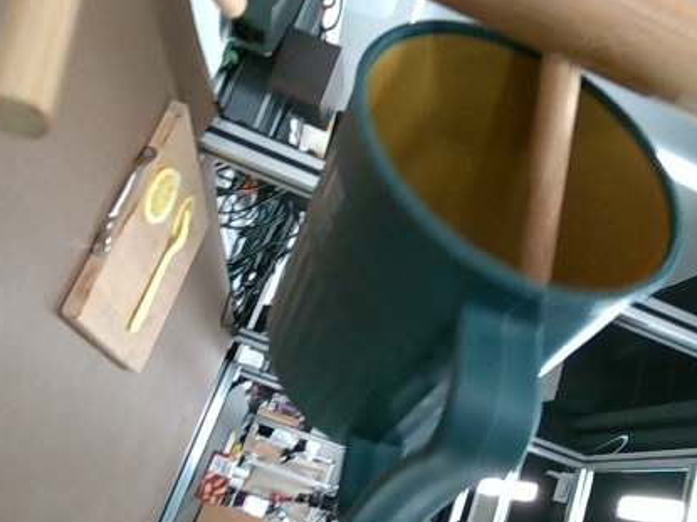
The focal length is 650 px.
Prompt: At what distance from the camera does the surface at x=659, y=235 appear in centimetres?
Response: Approx. 15.7 centimeters

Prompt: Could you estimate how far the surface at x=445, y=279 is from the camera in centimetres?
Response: Approx. 13.0 centimeters

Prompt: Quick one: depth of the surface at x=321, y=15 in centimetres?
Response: Approx. 102.5 centimeters

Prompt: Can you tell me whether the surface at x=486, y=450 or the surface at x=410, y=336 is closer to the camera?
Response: The surface at x=486, y=450

